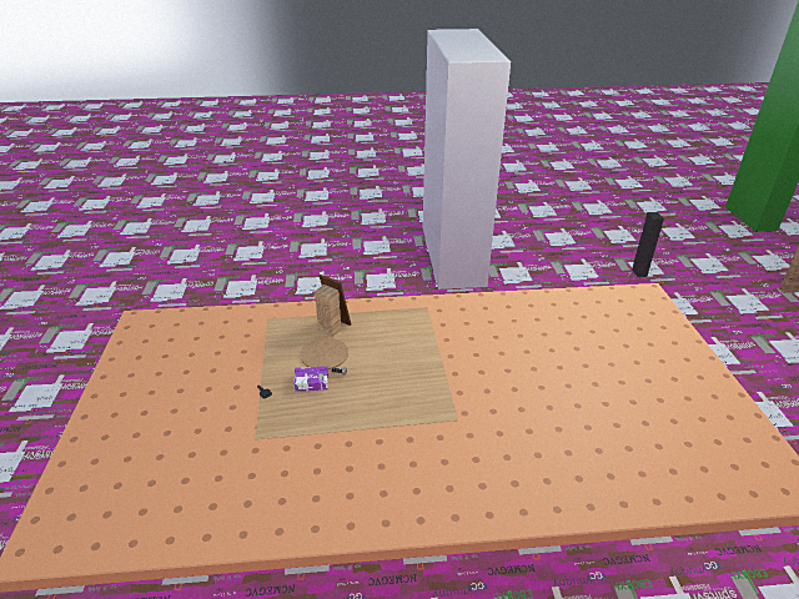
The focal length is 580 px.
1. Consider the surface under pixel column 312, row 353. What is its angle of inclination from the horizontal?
about 0°
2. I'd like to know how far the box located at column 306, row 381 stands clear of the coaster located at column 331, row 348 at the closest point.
about 1.0 cm
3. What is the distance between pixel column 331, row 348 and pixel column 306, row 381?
about 12.4 cm
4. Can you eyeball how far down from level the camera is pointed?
about 35°
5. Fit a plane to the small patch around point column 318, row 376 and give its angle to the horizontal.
about 1°
